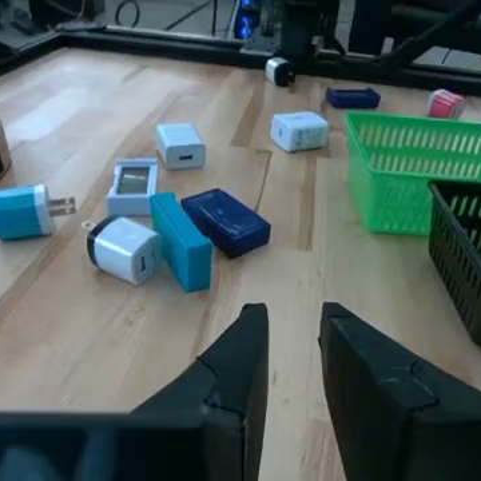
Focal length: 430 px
Ignoring sideways offset, the white cube @ (126, 250) is ahead of the fingertips along the approach axis by 13.4 cm.
Ignoring sideways offset, the teal plug @ (19, 211) is ahead of the fingertips along the approach axis by 16.8 cm.
Ignoring sideways offset, the teal block @ (179, 241) is ahead of the fingertips along the approach axis by 13.7 cm.
The horizontal offset in the image from the tool tip to the white cube @ (126, 250) is 8.5 cm left.
